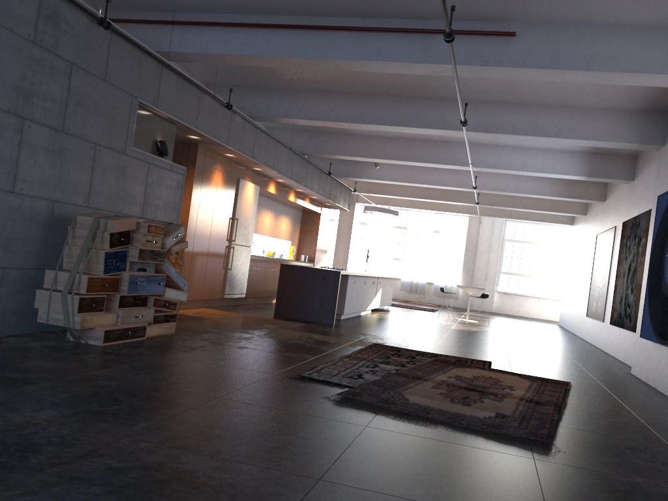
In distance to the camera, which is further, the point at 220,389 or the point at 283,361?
the point at 283,361

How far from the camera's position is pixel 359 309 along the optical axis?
12771 millimetres

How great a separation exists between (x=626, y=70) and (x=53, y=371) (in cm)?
611

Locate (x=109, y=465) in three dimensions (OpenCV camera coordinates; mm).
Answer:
(-1156, 939, 2680)

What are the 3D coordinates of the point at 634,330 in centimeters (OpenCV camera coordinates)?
(472, 115, 988)

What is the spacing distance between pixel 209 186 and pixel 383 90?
3.32 meters

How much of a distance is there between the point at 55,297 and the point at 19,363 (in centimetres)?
111

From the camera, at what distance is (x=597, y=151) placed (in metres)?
11.4

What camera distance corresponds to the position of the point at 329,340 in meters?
8.11

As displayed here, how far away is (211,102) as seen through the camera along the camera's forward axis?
338 inches

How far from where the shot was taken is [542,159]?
11.8 metres

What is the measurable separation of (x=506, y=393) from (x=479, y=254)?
17.8 metres

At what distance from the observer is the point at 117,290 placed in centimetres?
588

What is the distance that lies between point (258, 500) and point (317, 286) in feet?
25.8

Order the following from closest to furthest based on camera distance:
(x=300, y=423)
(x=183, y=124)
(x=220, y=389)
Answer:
(x=300, y=423)
(x=220, y=389)
(x=183, y=124)

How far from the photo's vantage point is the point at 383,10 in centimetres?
649

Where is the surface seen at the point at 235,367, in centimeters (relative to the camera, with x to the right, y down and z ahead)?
(-114, 96, 533)

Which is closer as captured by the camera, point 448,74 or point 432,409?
point 432,409

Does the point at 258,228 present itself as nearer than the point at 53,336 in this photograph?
No

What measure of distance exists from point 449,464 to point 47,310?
4.06m

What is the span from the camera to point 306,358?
20.8 feet

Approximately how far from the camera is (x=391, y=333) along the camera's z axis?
10160 mm

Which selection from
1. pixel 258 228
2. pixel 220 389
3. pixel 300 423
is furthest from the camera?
pixel 258 228
